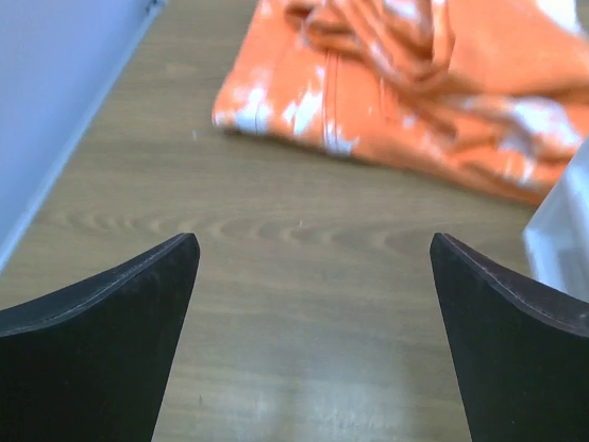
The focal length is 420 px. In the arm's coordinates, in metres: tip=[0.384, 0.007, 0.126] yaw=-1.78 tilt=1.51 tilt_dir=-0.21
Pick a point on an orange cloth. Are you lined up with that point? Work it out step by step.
Orange cloth: at (442, 60)
Where the gripper would land if it went straight down: (330, 340)
Error right in the image ≈ 0.076 m
Error up in the image ≈ 0.155 m
Image right, in the arm's axes = (cos(yaw), sin(yaw)) = (cos(-1.78), sin(-1.78)) = (-0.208, -0.978)
Image up, in the arm's axes = (-sin(yaw), cos(yaw)) = (0.978, -0.208)
Move = error right × image right + error up × image up = 0.076 × (-0.208, -0.978) + 0.155 × (0.978, -0.208) = (0.136, -0.107) m
Target = tip + move = (0.384, 0.007) + (0.136, -0.107) = (0.520, -0.100) m
Distance to move = √(0.136² + (-0.107)²) = 0.173 m
Lined up (within 0.02 m)? 0.173 ≥ 0.02, so no
